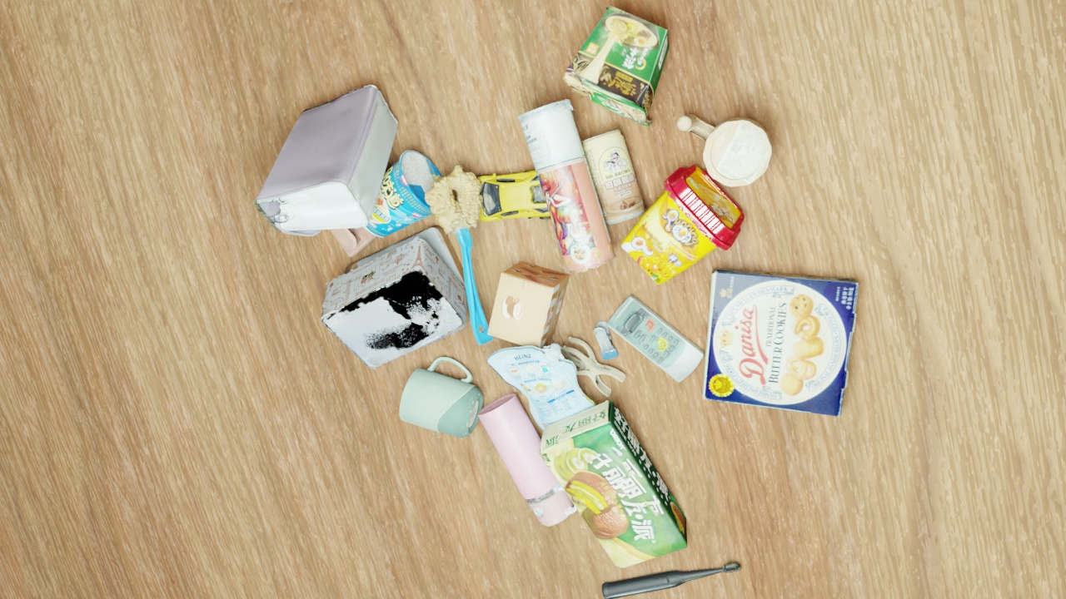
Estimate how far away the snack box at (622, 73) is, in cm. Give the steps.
Edges: (567, 66), (651, 104)
True span across the line of sight ≈ 11.6 cm
Span in the image = √((651 - 567)² + (104 - 66)²) = 92 px
Focal length ≈ 760 px
Distance from the camera = focal length × true span / span in the image = 760 × 11.6 / 92 = 95.8 cm
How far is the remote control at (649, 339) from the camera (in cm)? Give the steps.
Edges: (617, 308), (695, 369)
True span across the line of sight ≈ 13.8 cm
Span in the image = √((695 - 617)² + (369 - 308)²) = 99 px
Distance from the camera = focal length × true span / span in the image = 760 × 13.8 / 99 = 105.9 cm
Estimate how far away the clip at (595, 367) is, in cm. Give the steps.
Edges: (568, 336), (622, 382)
True span across the line of sight ≈ 10.2 cm
Span in the image = √((622 - 568)² + (382 - 336)²) = 71 px
Distance from the camera = focal length × true span / span in the image = 760 × 10.2 / 71 = 109.2 cm
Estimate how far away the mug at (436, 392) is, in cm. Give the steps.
Edges: (406, 381), (482, 406)
True span across the line of sight ≈ 12.1 cm
Span in the image = √((482 - 406)² + (406 - 381)²) = 80 px
Distance from the camera = focal length × true span / span in the image = 760 × 12.1 / 80 = 115.0 cm
